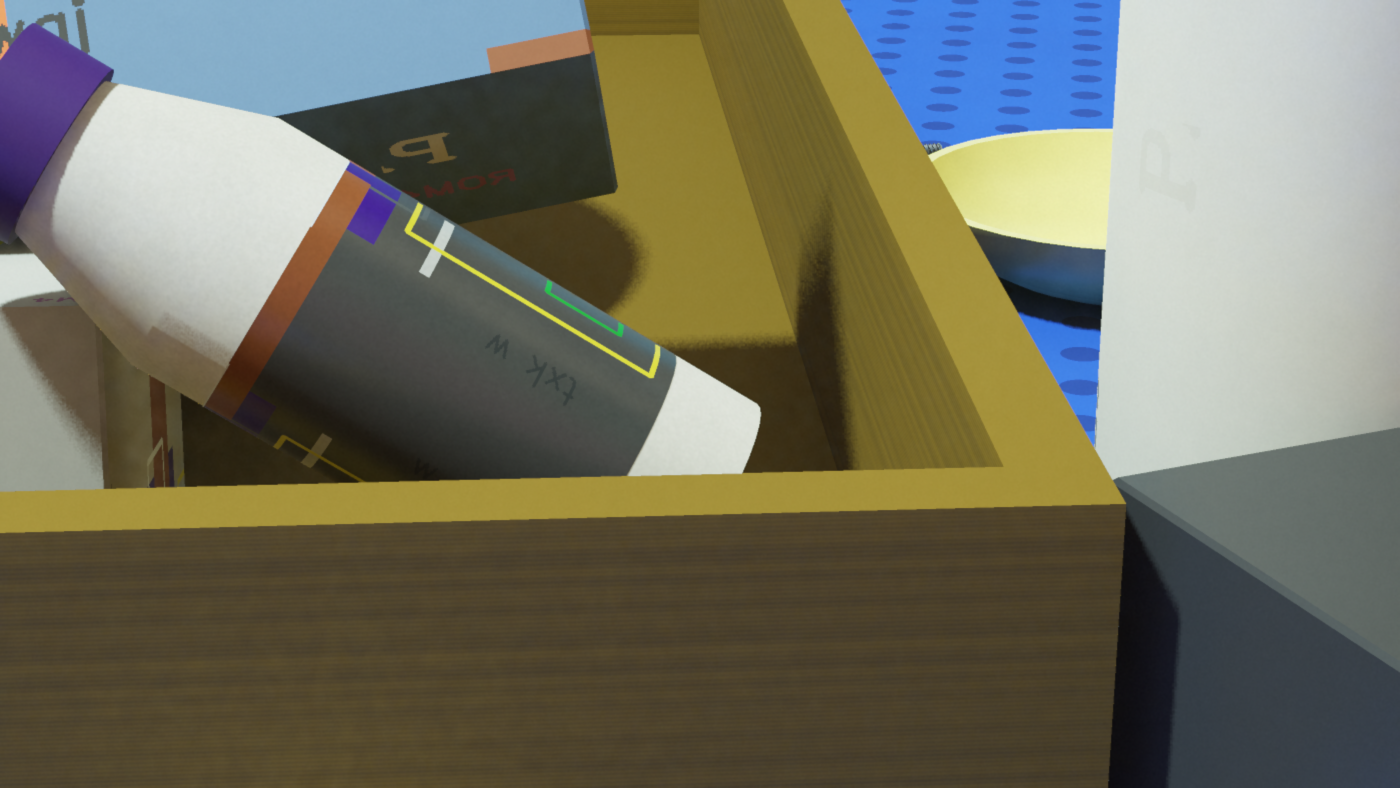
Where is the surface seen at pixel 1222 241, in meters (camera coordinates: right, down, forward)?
(0.078, -0.023, 0.398)

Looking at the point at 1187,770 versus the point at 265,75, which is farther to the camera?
the point at 265,75

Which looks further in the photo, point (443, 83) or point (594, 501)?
point (443, 83)

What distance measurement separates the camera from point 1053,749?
0.360m

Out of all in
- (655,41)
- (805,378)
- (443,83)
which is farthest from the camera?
(655,41)

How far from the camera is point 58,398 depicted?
40.0 centimetres

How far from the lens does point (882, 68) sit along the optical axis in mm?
886

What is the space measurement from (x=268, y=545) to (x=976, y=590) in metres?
0.093

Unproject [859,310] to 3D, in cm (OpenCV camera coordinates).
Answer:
(3.0, -1.6, 50.6)

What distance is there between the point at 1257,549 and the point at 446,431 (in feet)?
0.378

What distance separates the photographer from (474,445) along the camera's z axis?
0.381 meters

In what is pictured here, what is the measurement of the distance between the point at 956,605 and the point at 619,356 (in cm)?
6.9

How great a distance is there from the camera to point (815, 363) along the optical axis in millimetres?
583

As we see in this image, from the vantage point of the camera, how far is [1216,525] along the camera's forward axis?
35.1cm

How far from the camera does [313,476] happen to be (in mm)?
544

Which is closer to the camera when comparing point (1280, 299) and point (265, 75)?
point (1280, 299)

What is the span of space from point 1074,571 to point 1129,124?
9.2 centimetres

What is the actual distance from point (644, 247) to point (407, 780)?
1.142ft

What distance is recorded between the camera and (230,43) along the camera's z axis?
0.451 m

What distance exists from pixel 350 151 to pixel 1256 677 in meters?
0.201

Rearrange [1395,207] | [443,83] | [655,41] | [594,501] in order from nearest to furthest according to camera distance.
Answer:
[594,501] → [1395,207] → [443,83] → [655,41]

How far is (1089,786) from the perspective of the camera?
0.362 m

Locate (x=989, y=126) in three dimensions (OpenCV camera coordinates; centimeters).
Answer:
(8.9, -8.2, 81.6)
